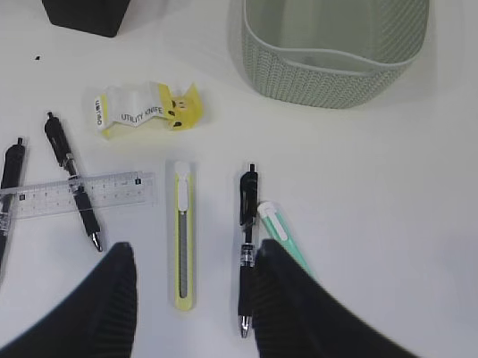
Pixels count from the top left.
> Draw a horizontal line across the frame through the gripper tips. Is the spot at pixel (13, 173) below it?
no
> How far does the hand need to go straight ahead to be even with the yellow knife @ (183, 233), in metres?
around 0.213 m
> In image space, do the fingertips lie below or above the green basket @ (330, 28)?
below
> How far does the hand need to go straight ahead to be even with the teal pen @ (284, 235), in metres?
around 0.205 m
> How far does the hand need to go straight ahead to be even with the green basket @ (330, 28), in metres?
around 0.384 m
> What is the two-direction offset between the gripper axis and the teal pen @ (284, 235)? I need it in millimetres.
right: 80 mm / down: 134 mm
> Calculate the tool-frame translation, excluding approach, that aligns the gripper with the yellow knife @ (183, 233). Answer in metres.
left: 0.004 m / down: 0.135 m
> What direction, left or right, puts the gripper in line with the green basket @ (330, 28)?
right
